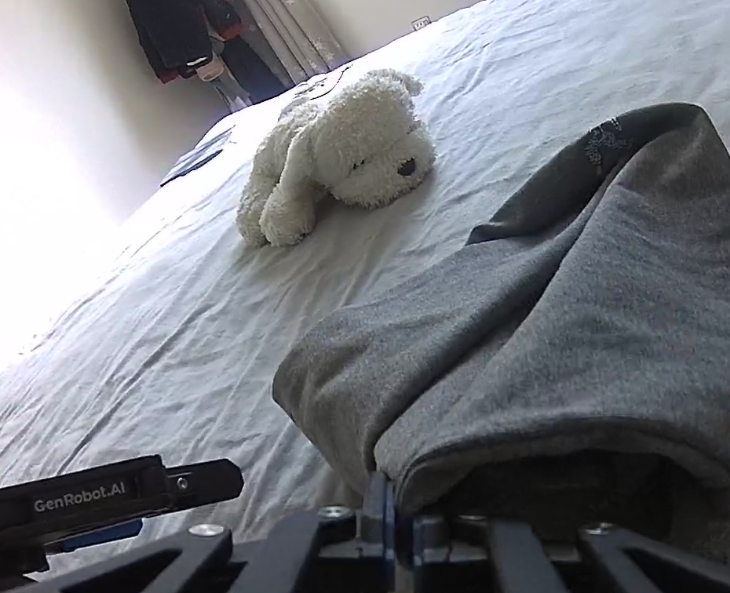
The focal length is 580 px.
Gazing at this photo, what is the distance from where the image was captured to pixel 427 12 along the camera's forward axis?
7.774ft

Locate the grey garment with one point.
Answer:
(558, 328)

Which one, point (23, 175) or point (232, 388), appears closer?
point (232, 388)

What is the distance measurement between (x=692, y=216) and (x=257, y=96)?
8.889ft

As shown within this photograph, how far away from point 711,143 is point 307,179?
42.6cm

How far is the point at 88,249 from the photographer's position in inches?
79.39

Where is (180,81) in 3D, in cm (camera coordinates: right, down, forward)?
(-87.6, -103.0, 254.6)

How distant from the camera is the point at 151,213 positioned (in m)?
1.396

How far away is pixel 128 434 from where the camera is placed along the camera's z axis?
49.2 centimetres

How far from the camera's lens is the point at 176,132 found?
2477 millimetres

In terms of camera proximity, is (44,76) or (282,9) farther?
(282,9)

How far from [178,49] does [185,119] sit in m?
0.350

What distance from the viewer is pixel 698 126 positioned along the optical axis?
0.781ft

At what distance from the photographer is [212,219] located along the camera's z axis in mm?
994

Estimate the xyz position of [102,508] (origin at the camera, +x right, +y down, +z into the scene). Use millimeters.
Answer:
(-96, 74, 185)

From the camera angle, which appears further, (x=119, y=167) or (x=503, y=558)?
(x=119, y=167)

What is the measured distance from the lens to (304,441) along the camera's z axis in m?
0.351

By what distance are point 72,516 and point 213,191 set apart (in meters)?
1.040
